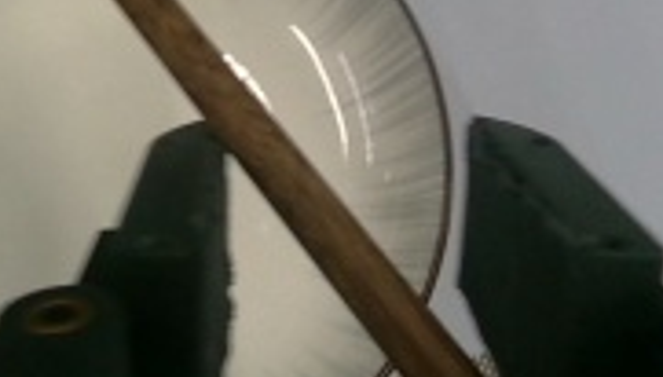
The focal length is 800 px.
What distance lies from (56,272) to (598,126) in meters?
0.17

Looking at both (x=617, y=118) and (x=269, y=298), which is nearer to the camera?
(x=269, y=298)

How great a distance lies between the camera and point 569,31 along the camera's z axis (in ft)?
0.86

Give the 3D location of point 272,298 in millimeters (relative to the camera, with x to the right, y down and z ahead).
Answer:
(-16, 29, 211)

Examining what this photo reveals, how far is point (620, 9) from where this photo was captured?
10.57 inches

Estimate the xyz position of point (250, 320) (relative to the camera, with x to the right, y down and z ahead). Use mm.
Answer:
(-21, 34, 209)

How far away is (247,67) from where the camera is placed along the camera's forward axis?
22.9 centimetres

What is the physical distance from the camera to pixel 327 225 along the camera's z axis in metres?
0.09

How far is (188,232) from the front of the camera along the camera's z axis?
0.249ft

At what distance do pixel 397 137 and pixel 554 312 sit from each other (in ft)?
0.45

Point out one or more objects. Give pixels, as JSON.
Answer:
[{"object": "stick", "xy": [236, 93]}]

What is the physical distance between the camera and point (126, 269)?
2.85 inches

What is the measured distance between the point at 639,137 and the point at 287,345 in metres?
0.13

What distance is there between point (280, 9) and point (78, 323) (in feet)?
0.57

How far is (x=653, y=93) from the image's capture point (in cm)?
26.1

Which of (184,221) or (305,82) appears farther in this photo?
(305,82)

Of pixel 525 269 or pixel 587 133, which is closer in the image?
pixel 525 269

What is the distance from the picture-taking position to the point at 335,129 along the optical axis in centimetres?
22.3
